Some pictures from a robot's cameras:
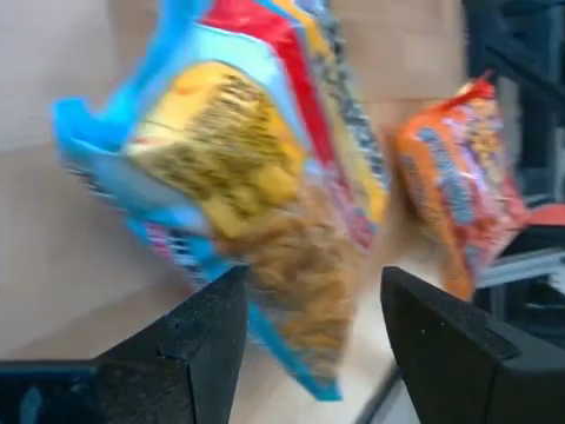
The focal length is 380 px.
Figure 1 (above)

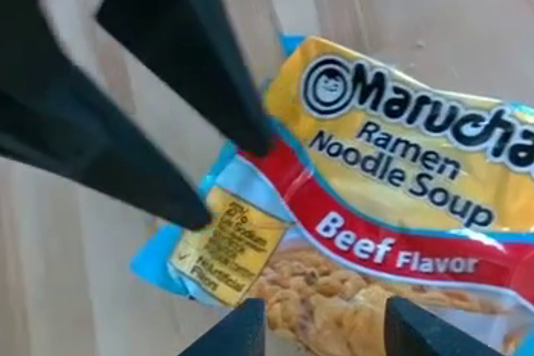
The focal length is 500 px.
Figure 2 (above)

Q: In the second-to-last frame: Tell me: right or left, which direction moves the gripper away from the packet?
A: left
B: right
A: A: left
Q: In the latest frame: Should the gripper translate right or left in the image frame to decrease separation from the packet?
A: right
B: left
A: A: right
